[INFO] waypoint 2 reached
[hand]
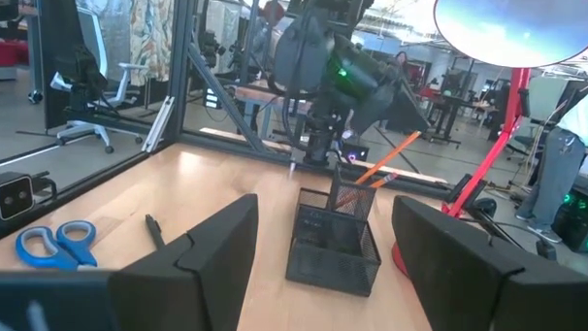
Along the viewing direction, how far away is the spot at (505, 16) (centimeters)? 28.4
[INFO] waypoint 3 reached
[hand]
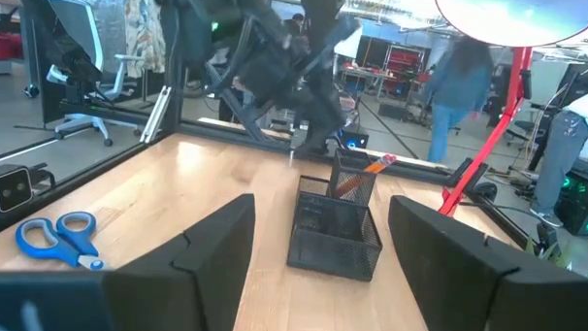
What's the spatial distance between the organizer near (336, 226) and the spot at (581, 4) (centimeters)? 36.6
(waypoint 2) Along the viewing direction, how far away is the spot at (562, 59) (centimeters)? 27.7
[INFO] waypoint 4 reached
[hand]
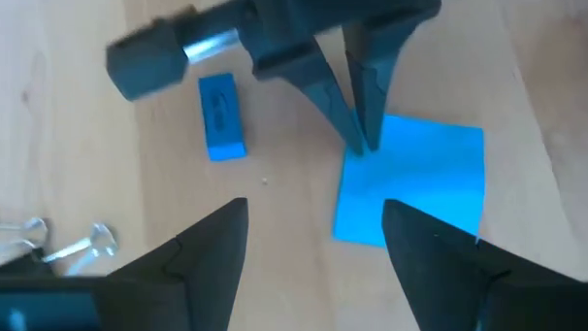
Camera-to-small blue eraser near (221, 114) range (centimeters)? 17.7
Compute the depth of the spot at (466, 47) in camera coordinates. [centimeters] 19.2
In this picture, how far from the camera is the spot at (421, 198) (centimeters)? 16.8
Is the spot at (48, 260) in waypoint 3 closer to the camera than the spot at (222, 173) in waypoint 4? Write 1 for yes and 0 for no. 0
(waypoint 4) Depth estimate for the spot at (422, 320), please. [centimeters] 8.2
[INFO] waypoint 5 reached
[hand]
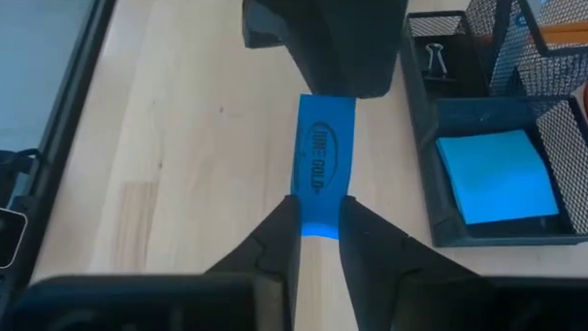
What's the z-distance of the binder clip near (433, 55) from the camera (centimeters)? 30.3
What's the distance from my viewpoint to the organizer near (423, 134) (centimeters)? 26.0
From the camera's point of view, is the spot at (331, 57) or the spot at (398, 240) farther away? spot at (331, 57)
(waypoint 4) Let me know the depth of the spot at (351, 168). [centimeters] 17.6
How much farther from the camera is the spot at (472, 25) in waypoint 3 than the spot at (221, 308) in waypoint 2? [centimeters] 23.1
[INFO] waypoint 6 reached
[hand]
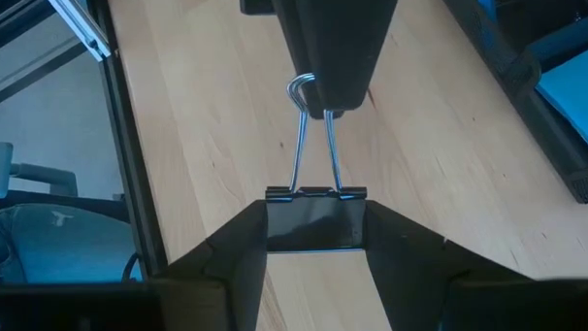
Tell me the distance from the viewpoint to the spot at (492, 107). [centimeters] 23.7
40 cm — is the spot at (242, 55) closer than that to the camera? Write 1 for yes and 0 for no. 1
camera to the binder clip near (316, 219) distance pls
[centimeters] 9.9
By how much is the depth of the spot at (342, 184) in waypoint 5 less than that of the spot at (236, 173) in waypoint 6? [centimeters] 18.2
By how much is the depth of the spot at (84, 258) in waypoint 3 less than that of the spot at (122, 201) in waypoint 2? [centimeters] 14.8
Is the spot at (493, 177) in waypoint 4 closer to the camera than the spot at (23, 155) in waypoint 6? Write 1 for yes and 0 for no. 1
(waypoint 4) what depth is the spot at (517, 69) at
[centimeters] 19.0
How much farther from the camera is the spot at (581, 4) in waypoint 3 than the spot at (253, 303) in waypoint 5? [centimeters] 21.1
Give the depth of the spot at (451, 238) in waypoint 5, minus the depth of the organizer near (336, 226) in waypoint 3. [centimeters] -26.9
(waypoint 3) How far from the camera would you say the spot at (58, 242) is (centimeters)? 34.4
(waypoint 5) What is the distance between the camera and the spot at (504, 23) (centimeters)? 23.3
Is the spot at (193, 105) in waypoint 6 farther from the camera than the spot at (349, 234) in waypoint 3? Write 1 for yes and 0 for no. 0
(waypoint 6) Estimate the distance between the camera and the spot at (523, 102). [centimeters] 22.6
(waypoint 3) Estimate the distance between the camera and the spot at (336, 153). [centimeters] 54.0
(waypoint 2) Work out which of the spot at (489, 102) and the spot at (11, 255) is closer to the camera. spot at (11, 255)
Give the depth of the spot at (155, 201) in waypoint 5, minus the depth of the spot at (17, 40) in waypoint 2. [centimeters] -315.6
